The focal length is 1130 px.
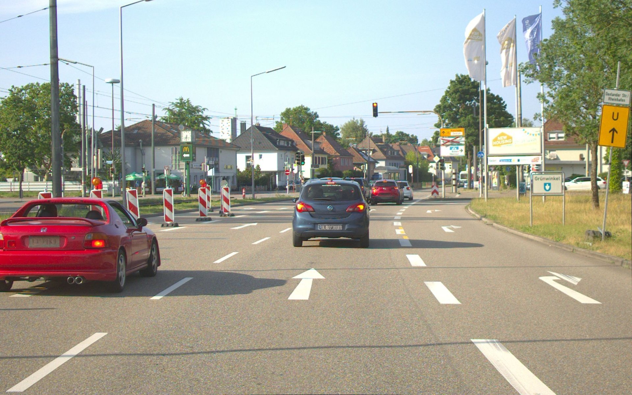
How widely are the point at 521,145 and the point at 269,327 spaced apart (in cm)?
5431

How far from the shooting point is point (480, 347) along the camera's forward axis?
10.2 m

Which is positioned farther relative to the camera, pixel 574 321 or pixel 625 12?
pixel 625 12

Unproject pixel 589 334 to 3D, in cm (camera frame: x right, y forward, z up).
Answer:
(276, 1127, -140)

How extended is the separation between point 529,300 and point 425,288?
191 centimetres

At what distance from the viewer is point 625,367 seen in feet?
30.3

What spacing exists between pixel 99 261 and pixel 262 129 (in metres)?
62.5

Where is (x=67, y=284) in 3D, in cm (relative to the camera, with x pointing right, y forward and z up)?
(-298, 1361, -109)

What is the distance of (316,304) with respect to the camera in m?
13.6

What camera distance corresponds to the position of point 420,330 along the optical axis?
11357 millimetres

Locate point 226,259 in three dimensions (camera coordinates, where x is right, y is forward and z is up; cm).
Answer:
(-161, 2084, -120)

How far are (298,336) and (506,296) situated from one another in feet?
15.6

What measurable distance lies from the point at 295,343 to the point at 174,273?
299 inches

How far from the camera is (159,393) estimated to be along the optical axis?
26.5ft

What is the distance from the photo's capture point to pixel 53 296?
14.2m

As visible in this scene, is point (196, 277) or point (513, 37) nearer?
point (196, 277)

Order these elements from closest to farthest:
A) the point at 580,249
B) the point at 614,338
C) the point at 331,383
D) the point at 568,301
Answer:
the point at 331,383
the point at 614,338
the point at 568,301
the point at 580,249

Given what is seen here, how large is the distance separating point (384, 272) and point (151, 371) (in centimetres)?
952

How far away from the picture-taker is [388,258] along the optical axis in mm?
21606

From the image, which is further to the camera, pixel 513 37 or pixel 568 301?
pixel 513 37

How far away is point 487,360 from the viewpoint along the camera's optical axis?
9.57m

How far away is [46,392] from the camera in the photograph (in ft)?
26.2

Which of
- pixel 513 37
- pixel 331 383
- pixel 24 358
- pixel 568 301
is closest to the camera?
pixel 331 383
